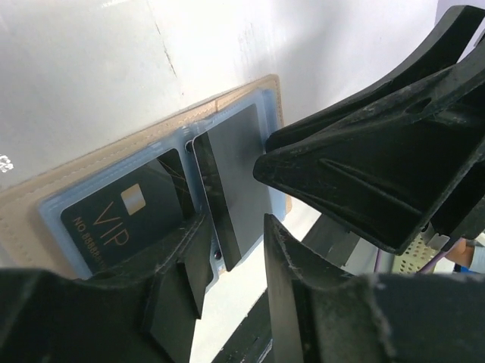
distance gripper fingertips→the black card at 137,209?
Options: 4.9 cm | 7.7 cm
4.9 cm
